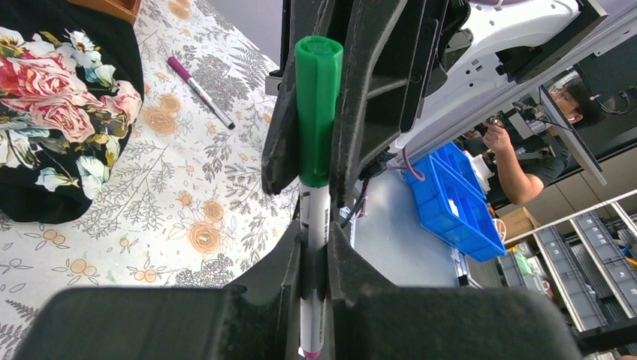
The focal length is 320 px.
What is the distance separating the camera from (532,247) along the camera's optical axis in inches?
151.43

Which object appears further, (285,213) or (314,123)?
(285,213)

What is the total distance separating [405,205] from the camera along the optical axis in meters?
0.83

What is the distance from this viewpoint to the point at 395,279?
2.049ft

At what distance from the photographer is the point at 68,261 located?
11.07 inches

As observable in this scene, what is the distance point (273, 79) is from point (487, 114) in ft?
2.48

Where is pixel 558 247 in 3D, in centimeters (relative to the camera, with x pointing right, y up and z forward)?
(270.3, -73.2, 362.3)

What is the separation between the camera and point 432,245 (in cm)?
82.2

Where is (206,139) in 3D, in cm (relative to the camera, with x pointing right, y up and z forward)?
(-16.6, 6.3, 47.1)

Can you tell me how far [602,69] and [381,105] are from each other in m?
0.96

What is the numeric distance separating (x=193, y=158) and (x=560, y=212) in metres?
4.80

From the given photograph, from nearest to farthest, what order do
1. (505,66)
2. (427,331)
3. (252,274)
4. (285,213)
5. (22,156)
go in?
(427,331), (252,274), (22,156), (505,66), (285,213)

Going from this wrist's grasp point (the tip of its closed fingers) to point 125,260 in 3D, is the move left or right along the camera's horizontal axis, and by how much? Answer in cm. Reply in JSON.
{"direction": "left", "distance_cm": 18.8}

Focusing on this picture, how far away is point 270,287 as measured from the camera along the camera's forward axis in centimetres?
7.3

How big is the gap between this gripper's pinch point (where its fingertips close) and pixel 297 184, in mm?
417

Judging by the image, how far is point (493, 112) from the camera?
0.77m

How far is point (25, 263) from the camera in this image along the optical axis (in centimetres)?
26.1

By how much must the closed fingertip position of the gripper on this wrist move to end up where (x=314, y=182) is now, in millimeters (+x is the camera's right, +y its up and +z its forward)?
(1, 20, -54)

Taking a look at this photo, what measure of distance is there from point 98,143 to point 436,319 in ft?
1.24

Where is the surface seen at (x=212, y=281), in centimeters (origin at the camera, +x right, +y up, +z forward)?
(-12.1, -11.2, 36.5)

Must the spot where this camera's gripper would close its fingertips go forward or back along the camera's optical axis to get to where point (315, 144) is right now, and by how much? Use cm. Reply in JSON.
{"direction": "back", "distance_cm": 5.8}

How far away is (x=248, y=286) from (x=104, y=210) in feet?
1.05

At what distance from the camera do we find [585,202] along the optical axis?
3857 millimetres

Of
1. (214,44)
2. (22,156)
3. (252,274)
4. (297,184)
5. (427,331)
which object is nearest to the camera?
(427,331)

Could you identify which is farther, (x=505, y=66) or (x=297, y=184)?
(x=297, y=184)

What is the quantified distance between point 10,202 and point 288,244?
0.29 metres

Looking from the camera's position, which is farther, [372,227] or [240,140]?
[372,227]
